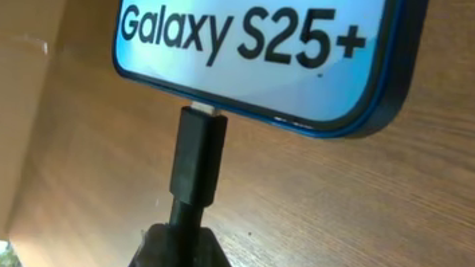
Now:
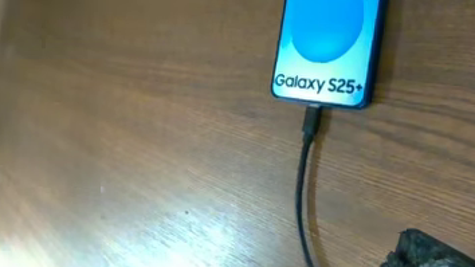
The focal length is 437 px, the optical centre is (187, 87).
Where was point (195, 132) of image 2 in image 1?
[263, 151]
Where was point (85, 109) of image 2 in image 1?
[143, 118]
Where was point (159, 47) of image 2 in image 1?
hidden
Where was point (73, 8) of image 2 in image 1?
hidden
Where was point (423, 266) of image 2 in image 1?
on the gripper
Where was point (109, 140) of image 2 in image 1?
[168, 151]
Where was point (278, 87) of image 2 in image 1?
hidden
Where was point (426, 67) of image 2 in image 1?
out of view
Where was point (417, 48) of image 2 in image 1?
out of view
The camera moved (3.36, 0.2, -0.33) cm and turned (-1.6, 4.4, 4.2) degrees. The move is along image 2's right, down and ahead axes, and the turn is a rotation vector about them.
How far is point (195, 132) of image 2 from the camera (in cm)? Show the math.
In image 1: (263, 151)
Lens distortion: small
Corrected for the turn = (263, 151) rotated by (1.6, -4.4, -4.2) degrees = (233, 134)
Parallax in x = 233 - 195 = 38 px
Pixels from centre = 233 - 187 = 46 px
Depth = (focal length * move right - pixels from centre * move ahead) / parallax = (437 * 3.36 - 46 * (-0.33)) / 38 = (1468.32 - (-15.18)) / 38 = 1483.5 / 38 = 39.0 cm
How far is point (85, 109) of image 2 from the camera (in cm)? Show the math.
In image 1: (143, 118)
Lens distortion: small
Corrected for the turn = (143, 118) rotated by (1.6, -4.4, -4.2) degrees = (111, 110)
Parallax in x = 111 - 85 = 26 px
Pixels from centre = 111 - 187 = -76 px
Depth = (focal length * move right - pixels from centre * move ahead) / parallax = (437 * 3.36 - (-76) * (-0.33)) / 26 = (1468.32 - 25.08) / 26 = 1443.24 / 26 = 55.5 cm
